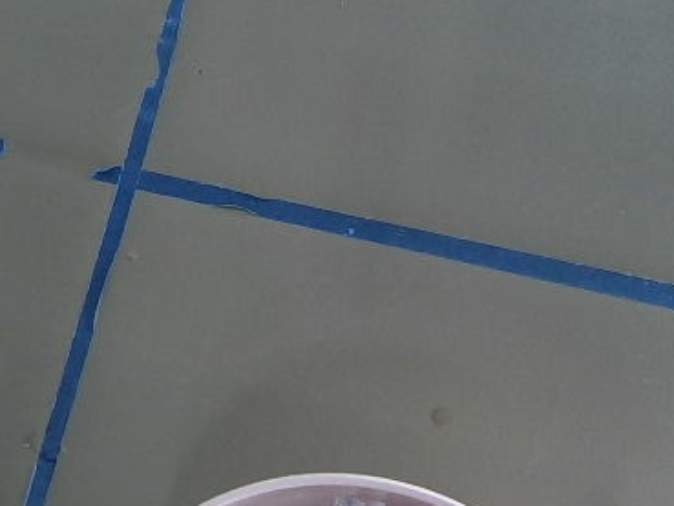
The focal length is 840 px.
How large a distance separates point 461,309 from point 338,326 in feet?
0.180

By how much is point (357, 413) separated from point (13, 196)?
0.204 m

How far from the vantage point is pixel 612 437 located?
1.135ft

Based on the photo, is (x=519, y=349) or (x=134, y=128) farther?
(x=134, y=128)

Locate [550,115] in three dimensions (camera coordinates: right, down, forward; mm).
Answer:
(94, -60, 371)

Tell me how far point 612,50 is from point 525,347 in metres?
0.136

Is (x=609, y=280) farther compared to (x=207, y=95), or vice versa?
(x=207, y=95)

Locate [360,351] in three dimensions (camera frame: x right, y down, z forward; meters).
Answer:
(0.011, 0.044, 0.374)

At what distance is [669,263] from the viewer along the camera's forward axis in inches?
13.83

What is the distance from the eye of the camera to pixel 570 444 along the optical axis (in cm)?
34.9

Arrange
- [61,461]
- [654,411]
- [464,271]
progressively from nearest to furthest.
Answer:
[654,411]
[464,271]
[61,461]

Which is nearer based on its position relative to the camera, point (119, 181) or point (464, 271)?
point (464, 271)

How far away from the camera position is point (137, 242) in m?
0.405

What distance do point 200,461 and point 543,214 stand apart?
0.188 m

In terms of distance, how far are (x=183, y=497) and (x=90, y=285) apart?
0.361 feet

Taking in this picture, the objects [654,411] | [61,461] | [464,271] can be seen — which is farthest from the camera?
[61,461]

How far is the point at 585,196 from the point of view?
1.190 feet

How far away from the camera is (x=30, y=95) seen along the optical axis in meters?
0.430

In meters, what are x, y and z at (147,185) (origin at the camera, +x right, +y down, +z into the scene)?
(-0.092, -0.033, 0.408)

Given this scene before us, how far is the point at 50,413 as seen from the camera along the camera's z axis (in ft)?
1.316

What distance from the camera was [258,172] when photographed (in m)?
0.397

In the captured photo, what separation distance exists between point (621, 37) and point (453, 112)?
79 mm

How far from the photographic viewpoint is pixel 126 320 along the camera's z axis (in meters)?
0.400
